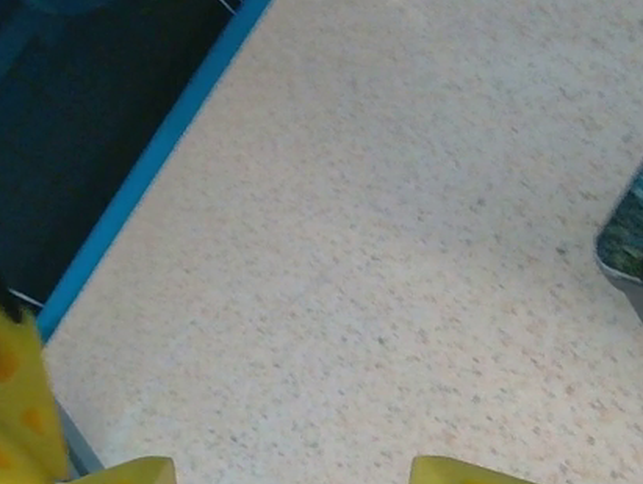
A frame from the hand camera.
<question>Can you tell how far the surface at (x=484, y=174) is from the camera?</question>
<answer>395mm</answer>
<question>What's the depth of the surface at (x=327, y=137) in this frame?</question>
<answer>512mm</answer>
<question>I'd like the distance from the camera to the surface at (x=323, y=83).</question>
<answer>558mm</answer>
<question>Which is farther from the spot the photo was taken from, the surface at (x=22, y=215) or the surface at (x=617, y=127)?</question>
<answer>The surface at (x=22, y=215)</answer>
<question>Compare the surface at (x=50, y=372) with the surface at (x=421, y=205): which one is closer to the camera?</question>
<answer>The surface at (x=421, y=205)</answer>
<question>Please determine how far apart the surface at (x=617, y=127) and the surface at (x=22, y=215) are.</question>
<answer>590mm</answer>
